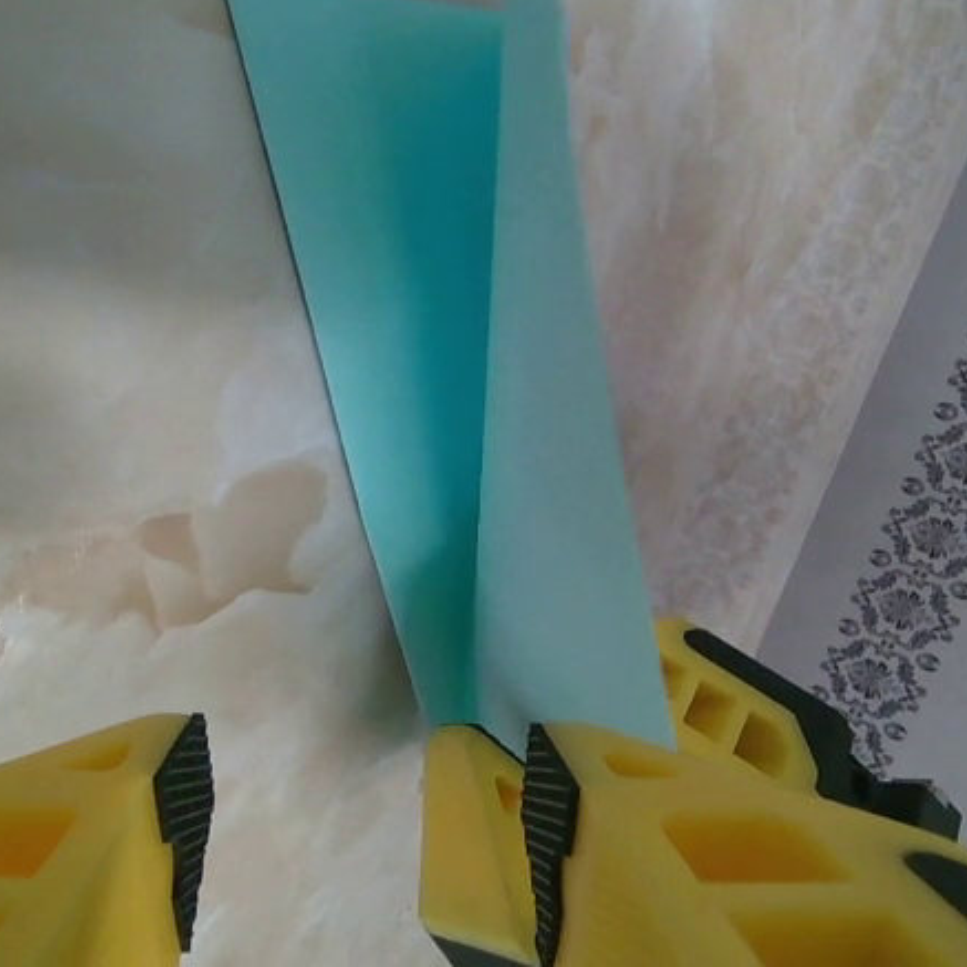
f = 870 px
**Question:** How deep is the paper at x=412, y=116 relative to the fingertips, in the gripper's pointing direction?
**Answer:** 2.9 inches

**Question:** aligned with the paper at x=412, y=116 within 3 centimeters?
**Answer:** Nope

